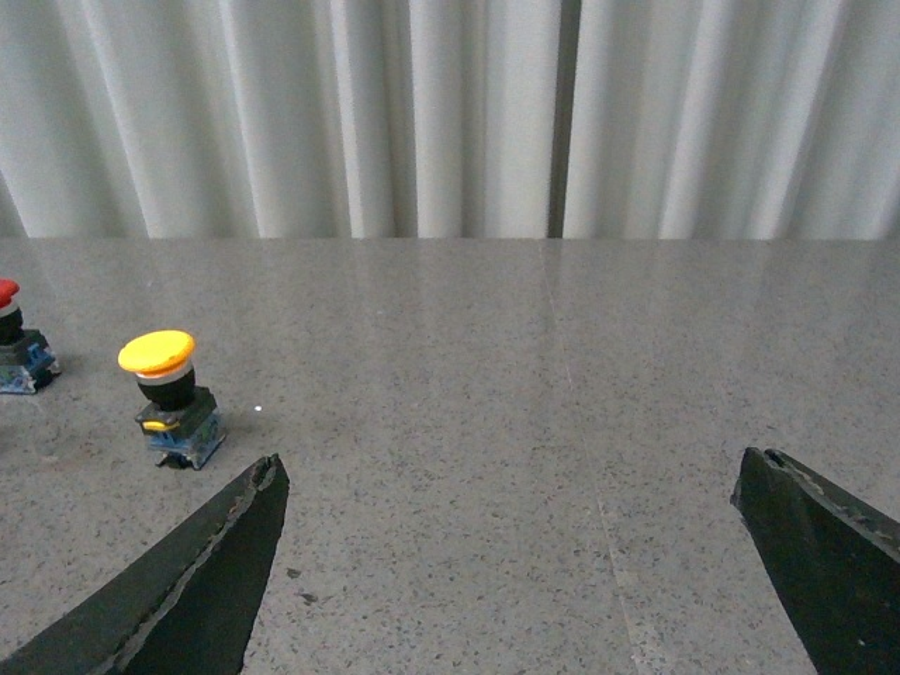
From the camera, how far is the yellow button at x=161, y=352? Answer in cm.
~30.2cm
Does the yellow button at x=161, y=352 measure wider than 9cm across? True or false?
false
